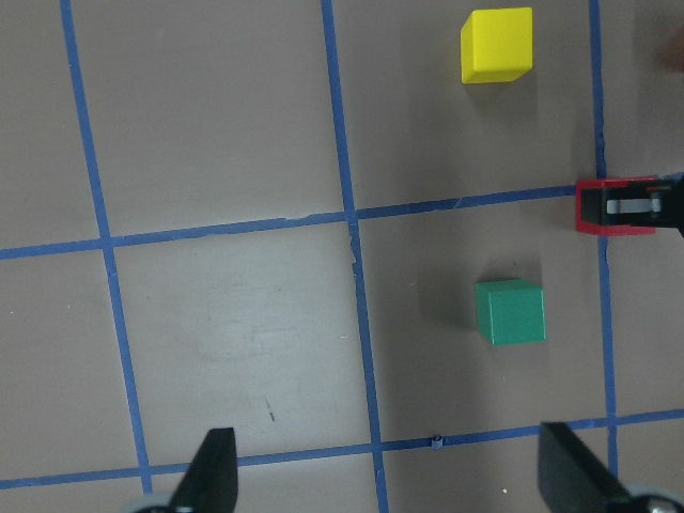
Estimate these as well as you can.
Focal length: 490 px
Input: Euclidean distance, fingertips → the green block?
Output: 0.310 metres.
